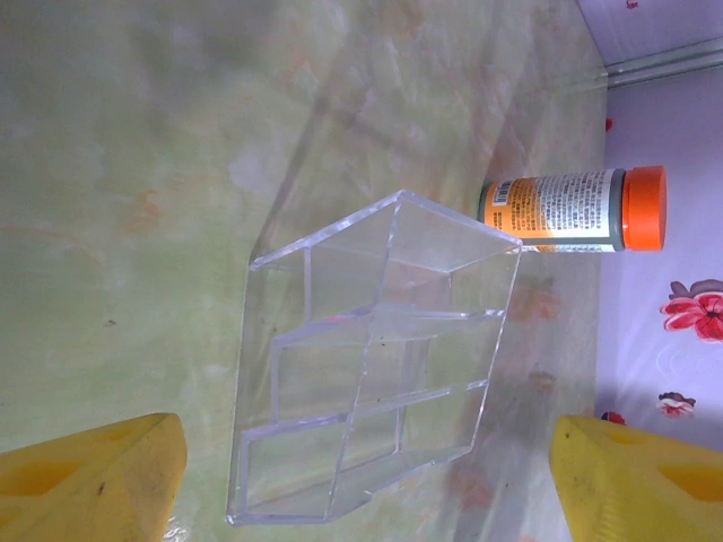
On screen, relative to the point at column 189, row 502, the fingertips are higher.
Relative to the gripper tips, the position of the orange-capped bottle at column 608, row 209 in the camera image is higher.
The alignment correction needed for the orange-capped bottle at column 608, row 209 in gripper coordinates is 14.2 cm to the right and 2.4 cm down.
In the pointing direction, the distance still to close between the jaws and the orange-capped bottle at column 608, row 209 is 18.1 cm.
